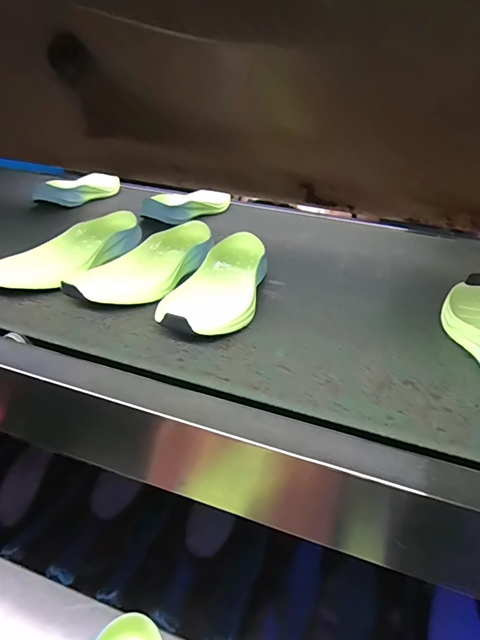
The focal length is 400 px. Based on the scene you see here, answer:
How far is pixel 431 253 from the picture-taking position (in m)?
0.819

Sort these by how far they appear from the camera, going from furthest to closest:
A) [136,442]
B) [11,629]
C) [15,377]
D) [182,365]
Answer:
[136,442], [15,377], [11,629], [182,365]

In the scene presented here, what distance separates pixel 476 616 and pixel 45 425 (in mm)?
786

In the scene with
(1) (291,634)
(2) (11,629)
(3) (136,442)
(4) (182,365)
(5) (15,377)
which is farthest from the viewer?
(3) (136,442)

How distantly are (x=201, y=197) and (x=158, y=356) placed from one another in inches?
25.09

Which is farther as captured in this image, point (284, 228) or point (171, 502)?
point (284, 228)

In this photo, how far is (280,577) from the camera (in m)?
0.672

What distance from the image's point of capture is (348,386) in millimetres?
407

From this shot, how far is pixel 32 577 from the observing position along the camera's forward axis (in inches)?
24.64

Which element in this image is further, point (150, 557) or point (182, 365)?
point (150, 557)

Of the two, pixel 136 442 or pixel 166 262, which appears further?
pixel 136 442

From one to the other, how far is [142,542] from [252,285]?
0.498m

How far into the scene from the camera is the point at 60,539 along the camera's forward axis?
2.319ft

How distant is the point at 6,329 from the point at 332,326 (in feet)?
1.272

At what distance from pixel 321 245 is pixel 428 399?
46.8cm

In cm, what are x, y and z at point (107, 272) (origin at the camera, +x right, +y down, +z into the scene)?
(-19.4, -7.0, 58.8)

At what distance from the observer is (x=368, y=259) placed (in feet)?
2.448

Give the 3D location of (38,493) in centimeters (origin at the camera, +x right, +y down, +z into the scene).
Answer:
(-39.5, 34.0, 78.7)

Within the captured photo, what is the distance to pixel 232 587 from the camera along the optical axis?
65.8 centimetres

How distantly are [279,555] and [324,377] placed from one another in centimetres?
43.0

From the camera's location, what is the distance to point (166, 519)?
716mm

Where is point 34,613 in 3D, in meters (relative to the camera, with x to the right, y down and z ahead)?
(-0.302, 0.432, 0.590)

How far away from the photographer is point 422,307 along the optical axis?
23.44 inches
